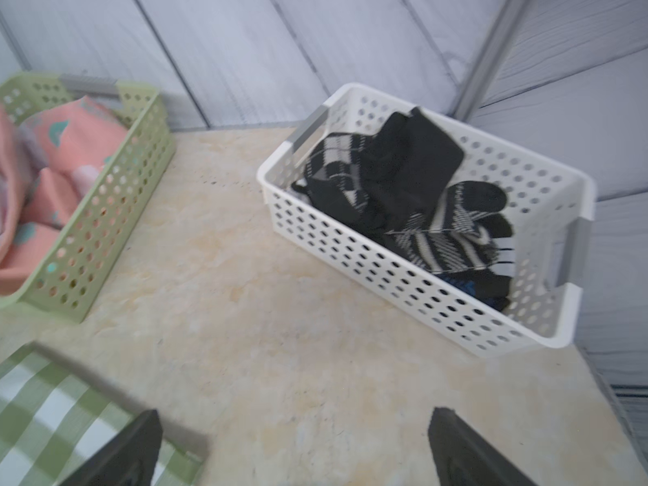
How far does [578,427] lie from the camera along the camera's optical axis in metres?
0.264

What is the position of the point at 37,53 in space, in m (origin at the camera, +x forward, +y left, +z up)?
(0.358, 0.401, 0.247)

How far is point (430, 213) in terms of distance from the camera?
28.8cm

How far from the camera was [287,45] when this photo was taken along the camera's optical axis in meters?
0.402

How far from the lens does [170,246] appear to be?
0.317 metres

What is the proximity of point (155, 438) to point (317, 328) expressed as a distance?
21.2 centimetres

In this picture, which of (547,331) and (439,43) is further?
(439,43)

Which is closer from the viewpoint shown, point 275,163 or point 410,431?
point 410,431

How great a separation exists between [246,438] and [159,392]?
91mm

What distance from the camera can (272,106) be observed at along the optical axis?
46.1 centimetres

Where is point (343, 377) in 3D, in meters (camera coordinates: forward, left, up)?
(0.262, -0.017, -0.122)

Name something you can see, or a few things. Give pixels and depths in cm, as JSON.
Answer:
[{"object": "checked cloth", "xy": [16, 400], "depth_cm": 20.3}, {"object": "white basket", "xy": [378, 268], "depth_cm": 27.5}]

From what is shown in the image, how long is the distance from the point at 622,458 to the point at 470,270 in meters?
0.193

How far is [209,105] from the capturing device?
1.453 ft

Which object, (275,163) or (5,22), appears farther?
(5,22)

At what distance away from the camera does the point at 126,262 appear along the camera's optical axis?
30.0cm

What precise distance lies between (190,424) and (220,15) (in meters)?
0.451

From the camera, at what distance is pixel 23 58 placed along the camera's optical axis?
0.360 meters
